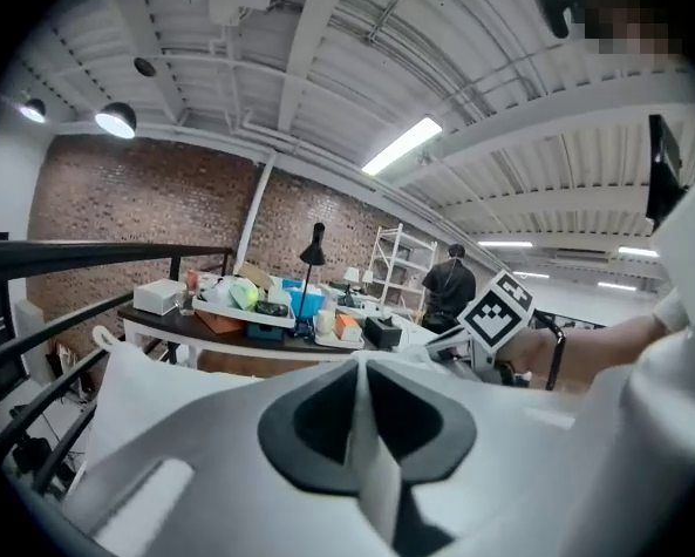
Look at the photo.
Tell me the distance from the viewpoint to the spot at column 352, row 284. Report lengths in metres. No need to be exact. 3.17 metres.
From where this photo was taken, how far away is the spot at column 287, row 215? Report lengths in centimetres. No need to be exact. 261 centimetres.
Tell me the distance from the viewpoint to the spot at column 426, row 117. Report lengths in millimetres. 1012 millimetres.
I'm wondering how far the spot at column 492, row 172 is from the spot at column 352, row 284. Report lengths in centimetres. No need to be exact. 293 centimetres.
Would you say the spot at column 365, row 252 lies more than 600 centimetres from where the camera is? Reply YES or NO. NO.
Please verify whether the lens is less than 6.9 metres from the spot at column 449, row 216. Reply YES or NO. YES.
